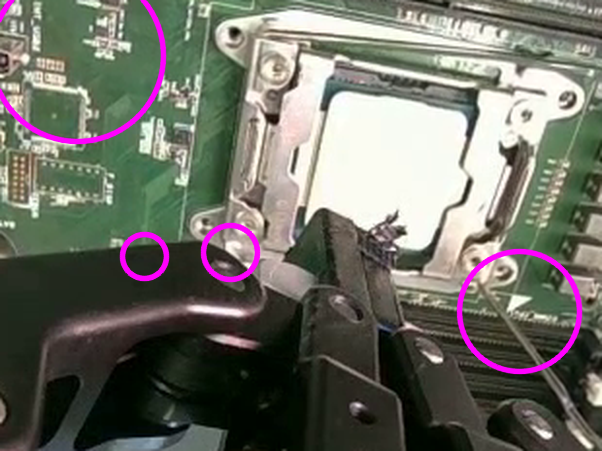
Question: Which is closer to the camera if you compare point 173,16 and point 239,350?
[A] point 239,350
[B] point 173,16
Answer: [A] point 239,350

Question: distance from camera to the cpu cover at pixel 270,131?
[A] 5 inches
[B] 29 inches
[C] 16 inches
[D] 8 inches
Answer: [D] 8 inches

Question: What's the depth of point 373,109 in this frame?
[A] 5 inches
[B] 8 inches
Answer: [B] 8 inches

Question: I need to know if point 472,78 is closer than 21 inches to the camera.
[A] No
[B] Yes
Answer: [B] Yes

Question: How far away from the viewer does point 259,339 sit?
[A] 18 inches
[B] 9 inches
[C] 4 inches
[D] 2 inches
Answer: [C] 4 inches

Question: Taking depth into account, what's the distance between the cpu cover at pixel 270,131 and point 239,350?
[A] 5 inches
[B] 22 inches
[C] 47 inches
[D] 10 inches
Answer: [A] 5 inches

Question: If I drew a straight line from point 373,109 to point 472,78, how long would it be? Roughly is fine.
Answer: 1 inch.

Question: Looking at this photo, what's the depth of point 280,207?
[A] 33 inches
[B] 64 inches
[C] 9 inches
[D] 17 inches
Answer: [C] 9 inches

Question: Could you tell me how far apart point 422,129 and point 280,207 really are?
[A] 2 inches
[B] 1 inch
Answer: [A] 2 inches

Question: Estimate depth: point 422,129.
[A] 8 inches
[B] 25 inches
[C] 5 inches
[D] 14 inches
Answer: [A] 8 inches

